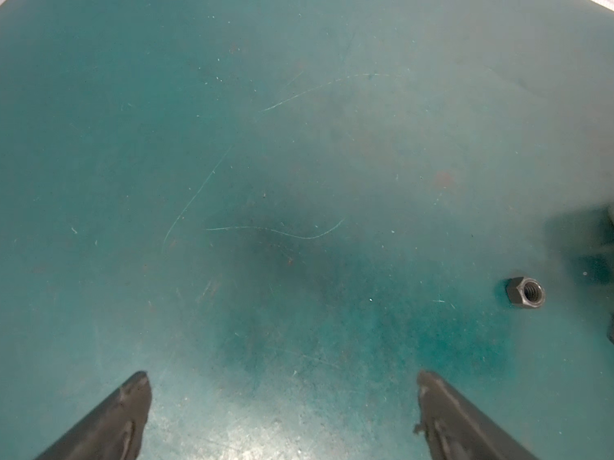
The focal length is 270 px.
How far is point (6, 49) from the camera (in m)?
0.23
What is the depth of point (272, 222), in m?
0.21
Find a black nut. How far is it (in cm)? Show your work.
Position in the image: (524, 290)
Edges: (507, 292), (544, 292)
Size in the image = 544 - 507 = 37 px
True size: about 2.8 cm
Depth = focal length * true size / size in the image = 270 * 2.8 / 37 = 20.4 cm
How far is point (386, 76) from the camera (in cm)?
25.7
